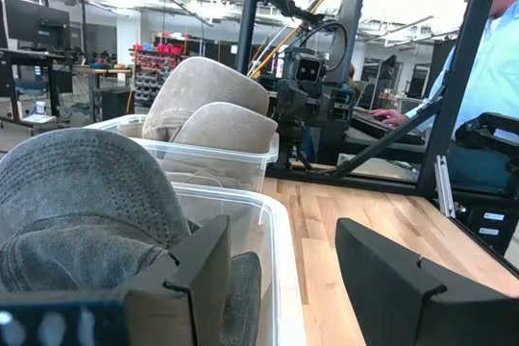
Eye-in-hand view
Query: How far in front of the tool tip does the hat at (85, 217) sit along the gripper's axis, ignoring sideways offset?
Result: Approximately 0.067 m.
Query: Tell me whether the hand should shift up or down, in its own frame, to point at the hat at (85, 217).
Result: Down.
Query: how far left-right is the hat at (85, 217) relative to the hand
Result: Left by 0.114 m.
